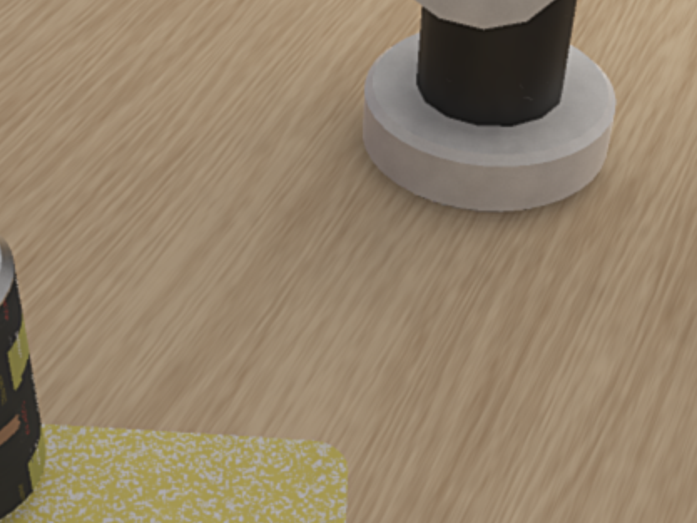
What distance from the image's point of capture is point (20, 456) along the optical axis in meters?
0.521

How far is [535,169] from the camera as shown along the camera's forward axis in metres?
0.669

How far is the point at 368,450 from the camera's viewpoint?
570 millimetres

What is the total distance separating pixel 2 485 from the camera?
518 millimetres

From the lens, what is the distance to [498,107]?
0.674 metres

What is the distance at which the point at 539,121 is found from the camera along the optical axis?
686 mm

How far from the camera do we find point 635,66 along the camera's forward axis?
78.7cm
